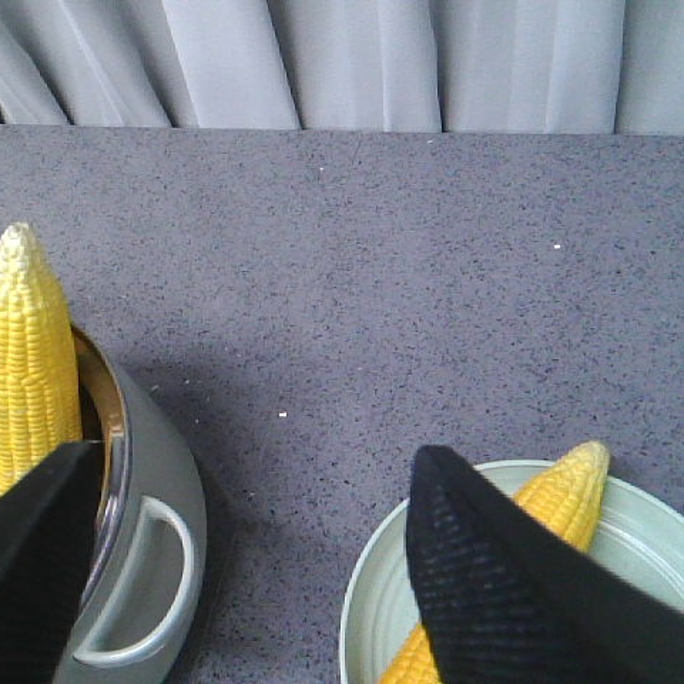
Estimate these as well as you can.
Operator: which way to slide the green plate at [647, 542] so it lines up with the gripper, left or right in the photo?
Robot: left
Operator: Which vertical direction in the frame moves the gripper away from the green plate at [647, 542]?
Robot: up
